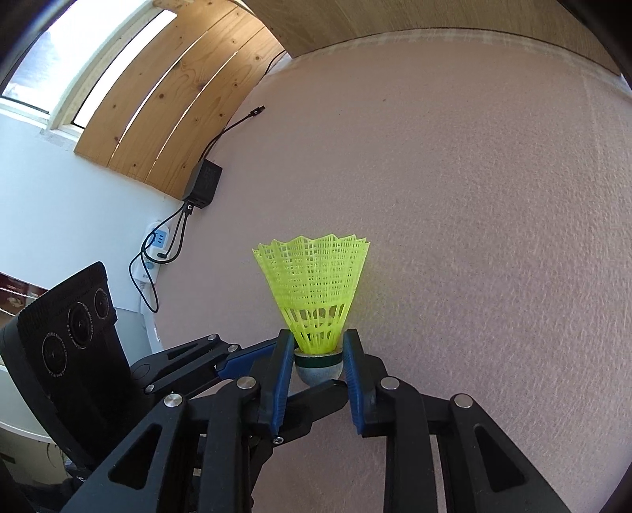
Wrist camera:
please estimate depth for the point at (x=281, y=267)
Somewhere near 128 millimetres.

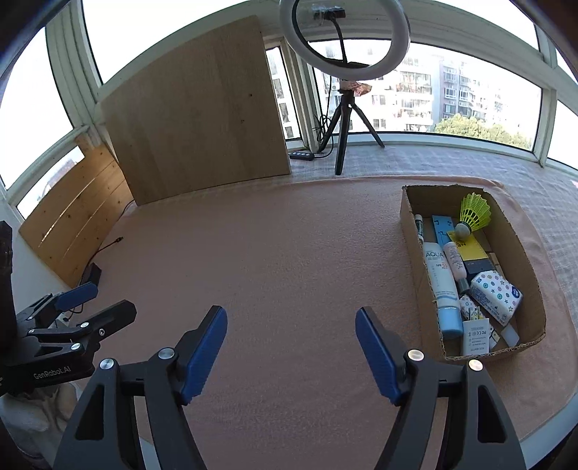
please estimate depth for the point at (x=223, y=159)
Somewhere near 508 millimetres.

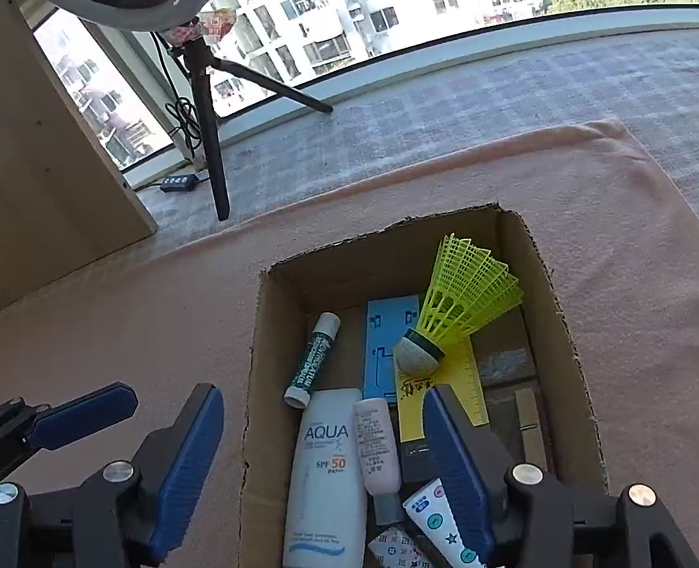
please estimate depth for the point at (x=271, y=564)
Somewhere near 186 millimetres.

